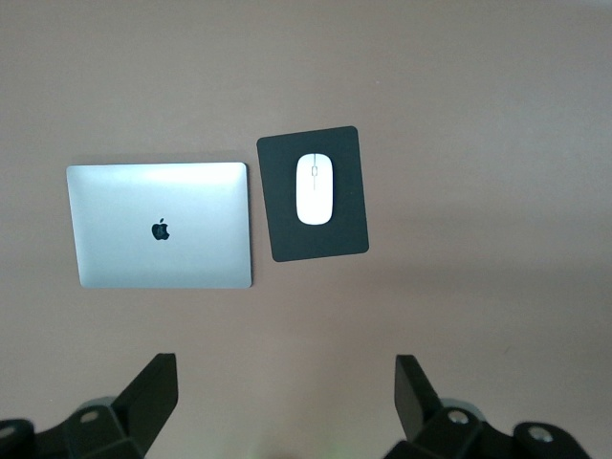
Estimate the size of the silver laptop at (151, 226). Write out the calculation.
True size ≈ 30.4 cm
Endpoints: (74, 228), (249, 225)
Size in pixels = sqrt((249 - 74)^2 + (228 - 225)^2) = 175 px
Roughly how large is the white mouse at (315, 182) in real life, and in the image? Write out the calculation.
True size ≈ 11.3 cm
Endpoints: (315, 153), (315, 224)
Size in pixels = 224 - 153 = 71 px
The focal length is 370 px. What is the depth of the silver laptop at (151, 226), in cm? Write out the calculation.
Depth = focal length * true size / size in pixels = 370 * 30.4 / 175 = 64.3 cm
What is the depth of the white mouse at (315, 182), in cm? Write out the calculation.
Depth = focal length * true size / size in pixels = 370 * 11.3 / 71 = 58.9 cm
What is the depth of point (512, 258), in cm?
62.1
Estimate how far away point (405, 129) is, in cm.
59.2
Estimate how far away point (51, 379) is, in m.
0.686
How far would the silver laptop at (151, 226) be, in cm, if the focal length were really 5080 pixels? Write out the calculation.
Depth = focal length * true size / size in pixels = 5080 * 30.4 / 175 = 882.5 cm
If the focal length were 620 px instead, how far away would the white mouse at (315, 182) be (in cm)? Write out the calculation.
Depth = focal length * true size / size in pixels = 620 * 11.3 / 71 = 98.7 cm
